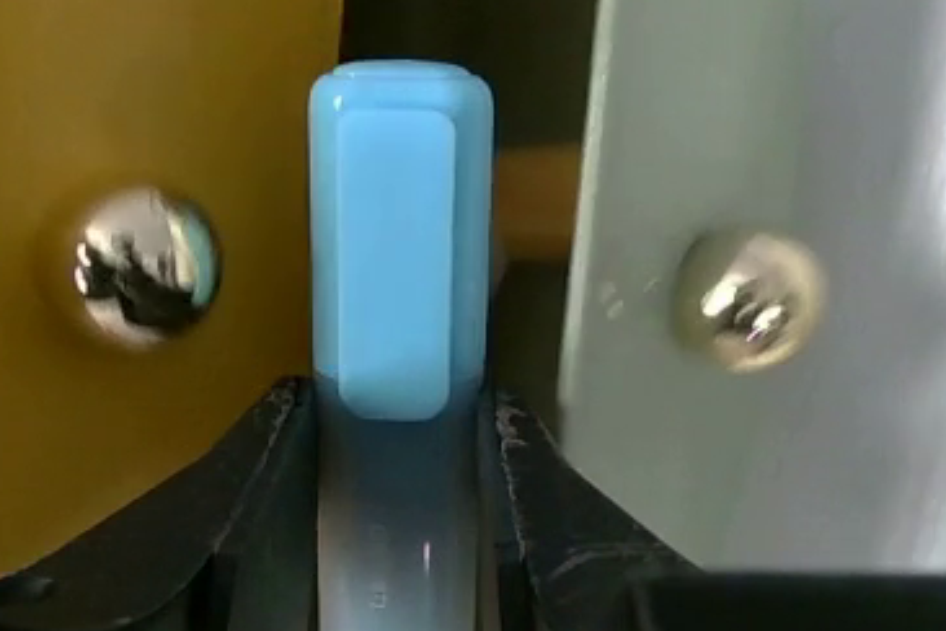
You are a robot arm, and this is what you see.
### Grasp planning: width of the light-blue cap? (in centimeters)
approximately 2.2 centimeters

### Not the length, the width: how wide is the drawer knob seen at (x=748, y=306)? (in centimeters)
approximately 2.1 centimeters

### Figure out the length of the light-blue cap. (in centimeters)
approximately 4.6 centimeters

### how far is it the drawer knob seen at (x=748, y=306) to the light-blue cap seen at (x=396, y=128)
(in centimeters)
approximately 5.9 centimeters

